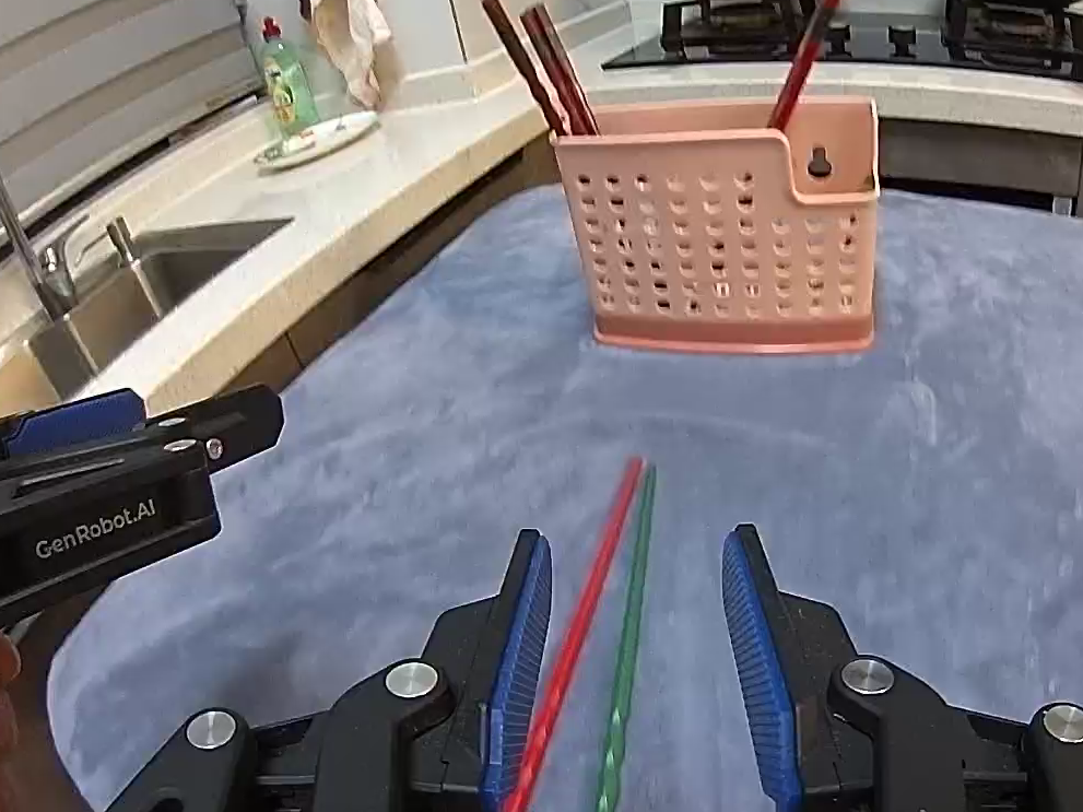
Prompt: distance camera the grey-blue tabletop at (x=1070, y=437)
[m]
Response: 0.32 m

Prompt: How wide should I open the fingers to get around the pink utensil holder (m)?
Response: 0.18 m

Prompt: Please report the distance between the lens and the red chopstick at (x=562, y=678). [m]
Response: 0.27 m

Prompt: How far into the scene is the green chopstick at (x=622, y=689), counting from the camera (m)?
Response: 0.26 m

